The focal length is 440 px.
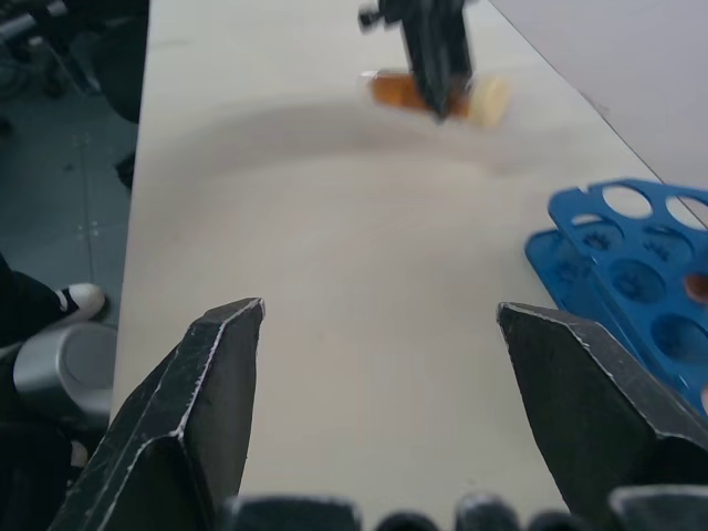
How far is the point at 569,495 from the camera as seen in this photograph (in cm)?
7.4

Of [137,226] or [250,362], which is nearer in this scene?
[250,362]

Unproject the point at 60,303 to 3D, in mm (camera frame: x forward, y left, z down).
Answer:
(1042, 698, 95)

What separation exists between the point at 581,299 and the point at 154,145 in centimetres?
34.3

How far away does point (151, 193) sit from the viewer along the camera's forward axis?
13.14 inches

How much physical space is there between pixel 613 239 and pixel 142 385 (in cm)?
25.2

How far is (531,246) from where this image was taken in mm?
294

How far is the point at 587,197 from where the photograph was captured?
254 mm

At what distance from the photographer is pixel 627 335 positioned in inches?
8.40

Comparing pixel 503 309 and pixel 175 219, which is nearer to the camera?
pixel 503 309

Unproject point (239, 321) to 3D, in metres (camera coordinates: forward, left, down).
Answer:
(0.082, 0.021, 0.011)

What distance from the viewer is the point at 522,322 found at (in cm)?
9.0

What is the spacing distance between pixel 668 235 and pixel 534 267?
0.246 feet

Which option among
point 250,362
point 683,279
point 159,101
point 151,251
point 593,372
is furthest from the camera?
point 159,101

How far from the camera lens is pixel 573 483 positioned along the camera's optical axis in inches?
2.85

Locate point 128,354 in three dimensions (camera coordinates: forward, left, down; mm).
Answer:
(270, 137, 56)

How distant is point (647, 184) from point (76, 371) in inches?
17.65

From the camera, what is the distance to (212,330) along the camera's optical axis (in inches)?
2.90

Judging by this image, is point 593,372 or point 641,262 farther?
point 641,262

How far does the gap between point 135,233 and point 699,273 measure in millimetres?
351

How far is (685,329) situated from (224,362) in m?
0.233

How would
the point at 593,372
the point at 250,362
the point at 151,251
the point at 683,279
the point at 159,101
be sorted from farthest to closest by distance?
the point at 159,101 → the point at 151,251 → the point at 683,279 → the point at 250,362 → the point at 593,372

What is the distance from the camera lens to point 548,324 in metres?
0.080
